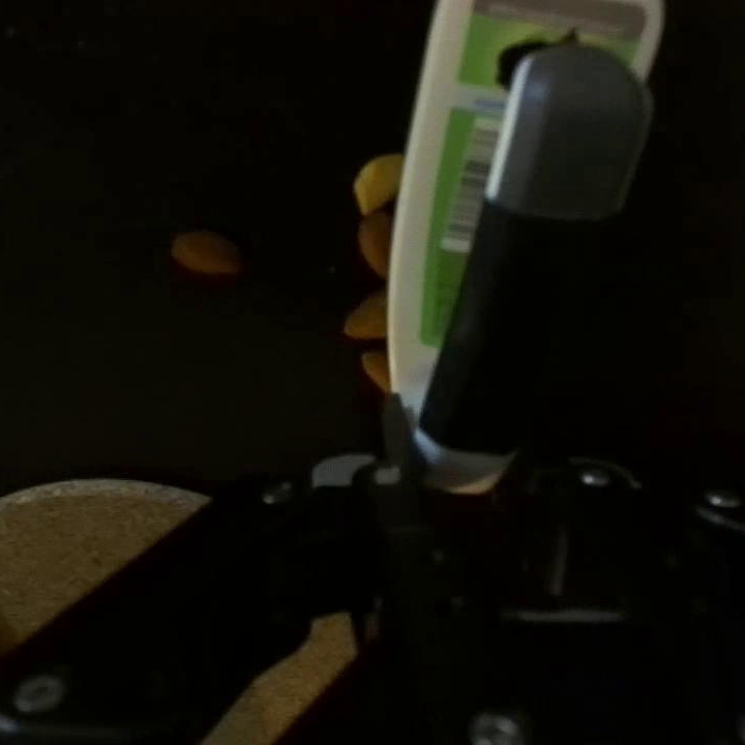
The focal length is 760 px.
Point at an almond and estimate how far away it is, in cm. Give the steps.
Pixel: (203, 249)
Edge pixels: (172, 252), (238, 252)
Apparent size = 238 - 172 = 66 px
True size ~ 1.7 cm
Distance = focal length * true size / apparent size = 760 * 1.7 / 66 = 19.6 cm
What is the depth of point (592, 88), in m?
0.103
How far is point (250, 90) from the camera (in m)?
0.175
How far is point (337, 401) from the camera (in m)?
0.203
